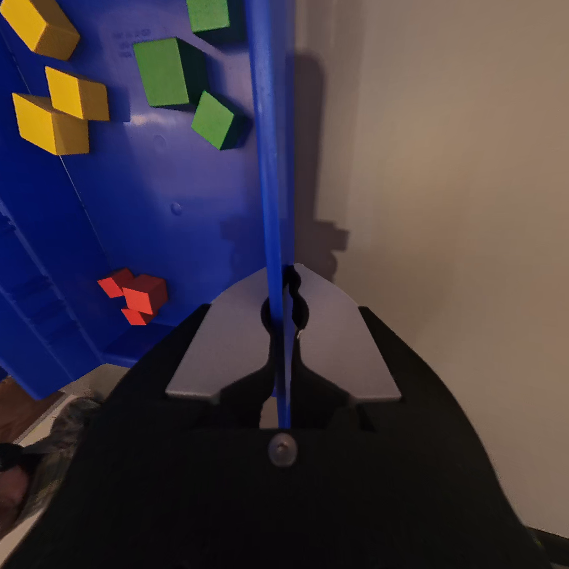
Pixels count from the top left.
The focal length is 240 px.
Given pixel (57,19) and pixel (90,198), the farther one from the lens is pixel (90,198).
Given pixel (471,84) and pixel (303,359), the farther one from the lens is pixel (471,84).
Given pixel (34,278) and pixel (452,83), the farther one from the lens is pixel (34,278).
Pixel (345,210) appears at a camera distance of 16 cm.
